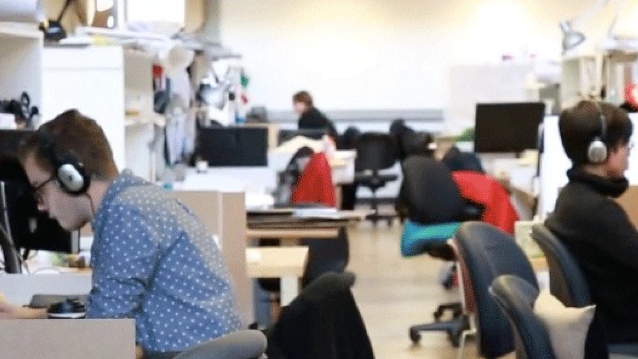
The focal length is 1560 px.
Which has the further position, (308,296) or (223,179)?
(223,179)

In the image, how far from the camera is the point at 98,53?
5.99 m

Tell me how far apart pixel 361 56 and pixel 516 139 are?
6.29m

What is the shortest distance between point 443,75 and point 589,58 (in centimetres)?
711

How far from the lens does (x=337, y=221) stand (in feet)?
20.9

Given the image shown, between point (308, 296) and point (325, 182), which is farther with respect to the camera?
point (325, 182)

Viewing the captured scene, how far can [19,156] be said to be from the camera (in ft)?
13.4

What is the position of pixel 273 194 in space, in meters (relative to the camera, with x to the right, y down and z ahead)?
(-0.25, 0.08, 8.59)

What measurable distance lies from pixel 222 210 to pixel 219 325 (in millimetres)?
1742

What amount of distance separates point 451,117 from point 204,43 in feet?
11.0

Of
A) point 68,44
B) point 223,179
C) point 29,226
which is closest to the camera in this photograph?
point 29,226

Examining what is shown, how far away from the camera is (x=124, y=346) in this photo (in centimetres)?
229

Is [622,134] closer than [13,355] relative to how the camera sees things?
No

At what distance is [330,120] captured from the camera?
1609 centimetres

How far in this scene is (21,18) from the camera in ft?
15.0

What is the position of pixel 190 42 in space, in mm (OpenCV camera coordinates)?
(-782, -829, 9519)

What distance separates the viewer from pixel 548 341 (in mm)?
3559

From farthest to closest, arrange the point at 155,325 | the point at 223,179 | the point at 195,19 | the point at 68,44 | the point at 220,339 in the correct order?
the point at 195,19 → the point at 223,179 → the point at 68,44 → the point at 155,325 → the point at 220,339

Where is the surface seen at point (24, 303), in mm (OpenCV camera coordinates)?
(-803, 338, 4269)

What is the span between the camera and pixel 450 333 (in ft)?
26.1

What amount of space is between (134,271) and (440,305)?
17.8 ft

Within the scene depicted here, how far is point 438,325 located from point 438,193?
72 cm

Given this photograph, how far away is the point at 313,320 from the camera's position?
322 cm
